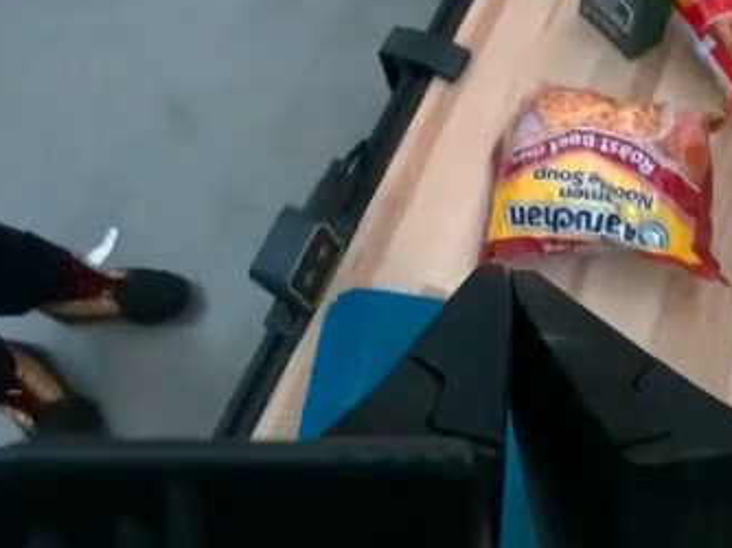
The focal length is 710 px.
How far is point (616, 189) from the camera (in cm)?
38.6
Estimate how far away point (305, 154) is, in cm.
142.6
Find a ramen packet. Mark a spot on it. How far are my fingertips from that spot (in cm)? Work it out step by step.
Where the fingertips would meet: at (512, 297), depth ≈ 10.9 cm
Ramen packet: at (601, 183), depth ≈ 38.5 cm
Ahead = object depth − fingertip depth = 38.5 − 10.9 = 27.6 cm
Right of the fingertips ≈ 7.5 cm
Down from the fingertips ≈ -1.5 cm
Distance = √(ahead² + right² + down²) = √(27.6² + 7.5² + (-1.5)²) = 28.6 cm
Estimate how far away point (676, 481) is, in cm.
4.7
